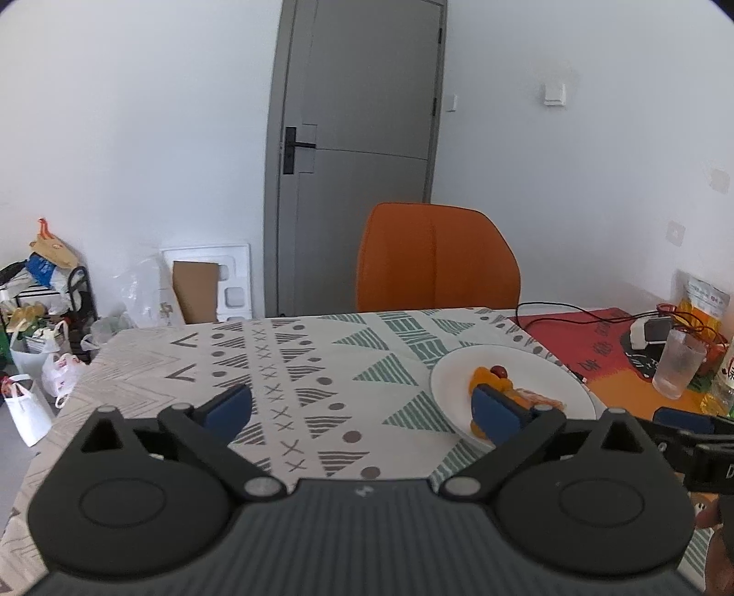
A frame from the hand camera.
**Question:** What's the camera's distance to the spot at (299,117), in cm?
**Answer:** 141.2 centimetres.

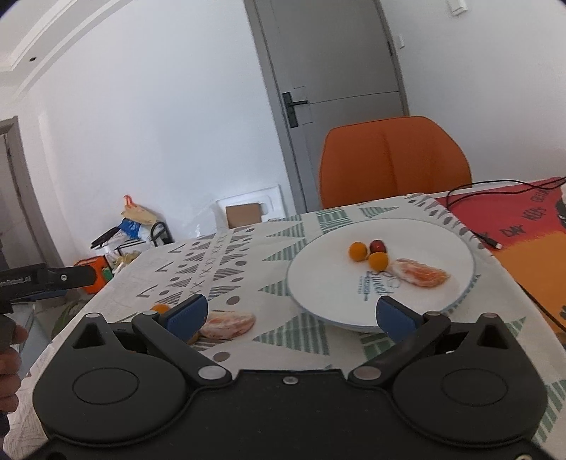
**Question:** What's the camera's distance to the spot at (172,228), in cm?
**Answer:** 188.2 centimetres.

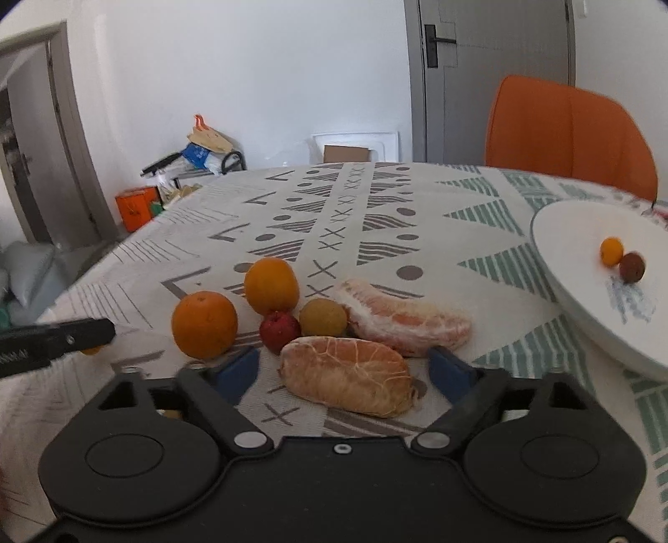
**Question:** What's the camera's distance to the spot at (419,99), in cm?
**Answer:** 132.1 centimetres.

